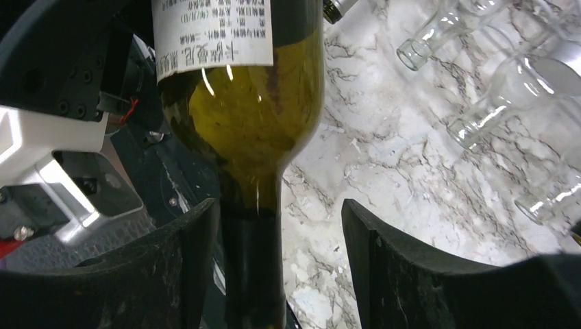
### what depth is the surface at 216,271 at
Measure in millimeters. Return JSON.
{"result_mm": 406}

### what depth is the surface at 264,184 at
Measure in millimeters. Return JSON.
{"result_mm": 129}

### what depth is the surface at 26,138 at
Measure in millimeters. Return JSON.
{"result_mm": 119}

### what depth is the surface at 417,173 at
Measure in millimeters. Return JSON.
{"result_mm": 334}

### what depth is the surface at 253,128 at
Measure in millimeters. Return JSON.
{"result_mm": 112}

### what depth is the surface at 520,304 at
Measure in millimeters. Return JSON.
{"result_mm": 38}

